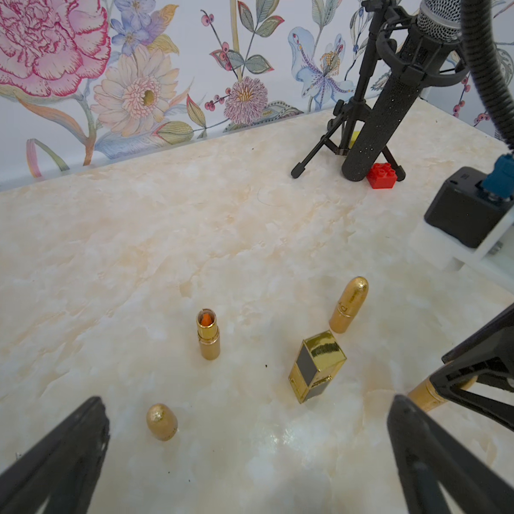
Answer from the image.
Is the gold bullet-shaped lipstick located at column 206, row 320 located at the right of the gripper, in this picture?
no
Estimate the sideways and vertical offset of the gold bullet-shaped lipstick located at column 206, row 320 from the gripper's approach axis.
left by 0.035 m; down by 0.065 m
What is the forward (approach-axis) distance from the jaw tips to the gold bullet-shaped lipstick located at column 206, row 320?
0.123 m
